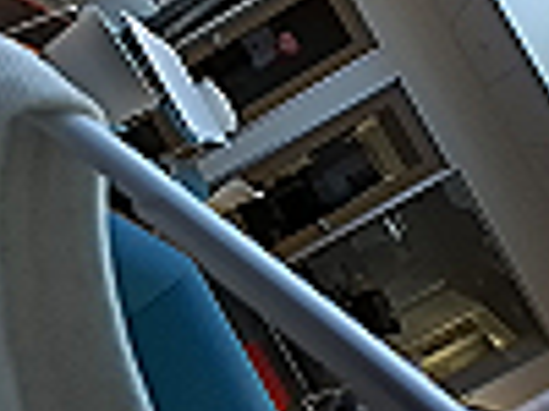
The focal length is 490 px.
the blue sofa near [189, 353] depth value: 1.46 meters
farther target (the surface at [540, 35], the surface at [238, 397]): the surface at [540, 35]
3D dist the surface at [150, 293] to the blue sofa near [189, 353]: 0.21 meters
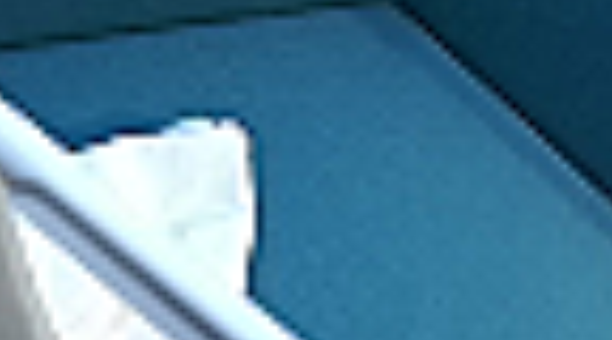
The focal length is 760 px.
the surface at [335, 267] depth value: 0.62 meters
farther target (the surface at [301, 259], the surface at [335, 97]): the surface at [335, 97]
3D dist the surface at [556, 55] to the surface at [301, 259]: 0.38 meters
